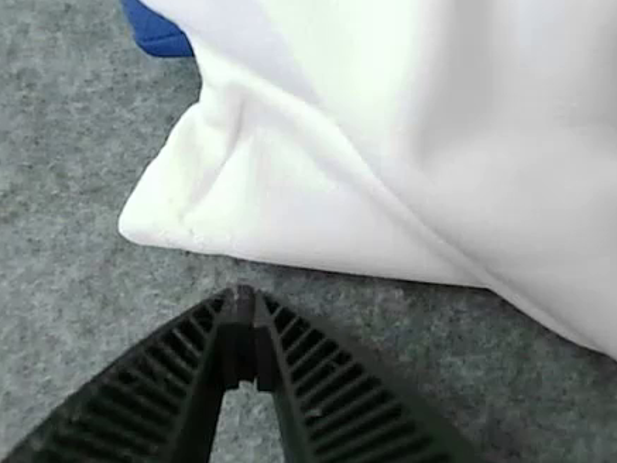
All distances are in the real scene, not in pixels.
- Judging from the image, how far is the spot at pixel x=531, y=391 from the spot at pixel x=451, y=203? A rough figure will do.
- They're about 51 mm apart.
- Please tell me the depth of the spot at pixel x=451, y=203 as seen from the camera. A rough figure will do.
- Around 102 mm.
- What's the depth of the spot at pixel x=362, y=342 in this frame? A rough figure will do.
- Around 134 mm.
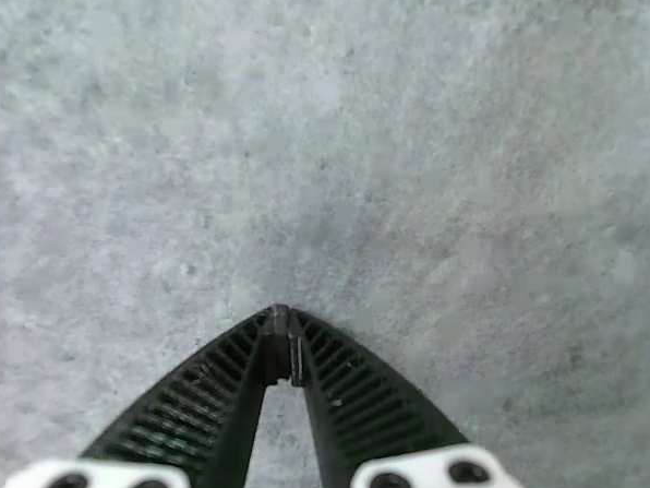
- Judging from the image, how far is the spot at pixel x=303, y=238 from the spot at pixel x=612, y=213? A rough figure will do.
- They're about 75 mm apart.
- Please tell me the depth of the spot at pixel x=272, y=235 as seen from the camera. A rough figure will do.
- Around 119 mm.
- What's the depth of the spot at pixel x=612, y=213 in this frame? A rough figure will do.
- Around 123 mm.
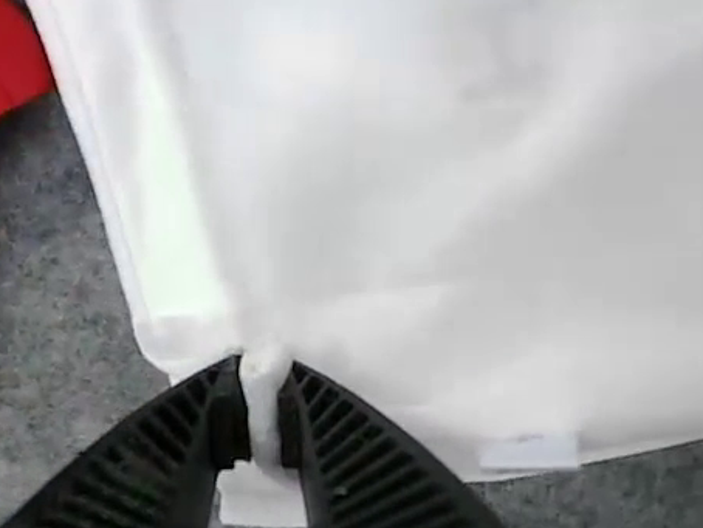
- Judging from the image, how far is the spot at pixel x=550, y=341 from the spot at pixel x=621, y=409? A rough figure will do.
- They're about 18 mm apart.
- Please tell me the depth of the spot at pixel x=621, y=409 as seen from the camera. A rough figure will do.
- Around 138 mm.
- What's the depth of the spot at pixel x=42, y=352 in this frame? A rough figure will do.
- Around 143 mm.
